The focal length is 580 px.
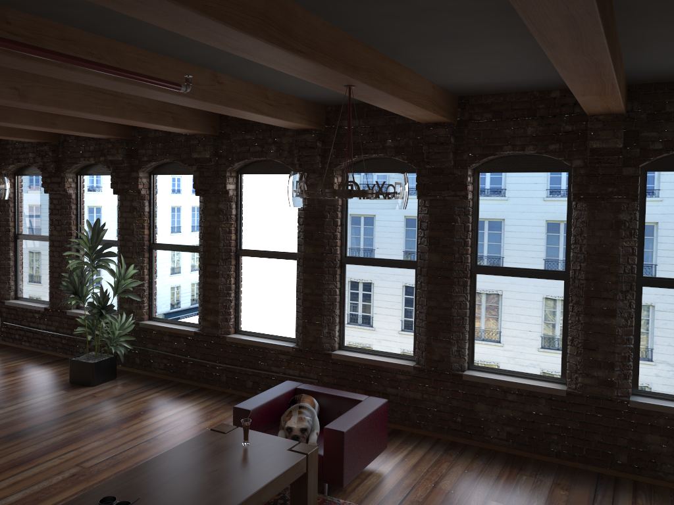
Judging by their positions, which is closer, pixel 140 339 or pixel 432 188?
pixel 432 188

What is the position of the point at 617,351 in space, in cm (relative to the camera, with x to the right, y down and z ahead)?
(245, 110, 508)

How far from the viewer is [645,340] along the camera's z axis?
5.12 metres

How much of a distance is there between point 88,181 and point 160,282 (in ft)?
6.53

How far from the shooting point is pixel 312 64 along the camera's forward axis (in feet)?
10.7

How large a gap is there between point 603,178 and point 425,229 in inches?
67.4

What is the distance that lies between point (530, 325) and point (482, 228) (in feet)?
3.38

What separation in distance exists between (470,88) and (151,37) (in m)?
2.81

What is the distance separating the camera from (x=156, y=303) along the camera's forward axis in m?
7.89

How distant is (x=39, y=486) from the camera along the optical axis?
4734 mm

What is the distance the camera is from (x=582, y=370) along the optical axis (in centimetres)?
521

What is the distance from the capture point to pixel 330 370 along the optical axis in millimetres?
6448

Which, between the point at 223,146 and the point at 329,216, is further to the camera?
the point at 223,146

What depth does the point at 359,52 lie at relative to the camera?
3730 mm

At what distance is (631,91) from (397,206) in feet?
8.75

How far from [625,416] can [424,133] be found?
10.1ft

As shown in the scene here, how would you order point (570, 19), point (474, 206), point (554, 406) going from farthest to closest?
point (474, 206) > point (554, 406) > point (570, 19)

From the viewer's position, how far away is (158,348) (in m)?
7.66

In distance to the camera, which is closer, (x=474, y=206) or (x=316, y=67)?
(x=316, y=67)

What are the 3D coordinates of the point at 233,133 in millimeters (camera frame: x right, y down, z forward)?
(-1232, -1100, 6931)

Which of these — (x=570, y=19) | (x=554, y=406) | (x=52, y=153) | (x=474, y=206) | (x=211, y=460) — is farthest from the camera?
(x=52, y=153)

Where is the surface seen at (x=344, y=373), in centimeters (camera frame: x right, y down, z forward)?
(8, 161, 635)

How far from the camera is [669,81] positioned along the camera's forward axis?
15.7ft
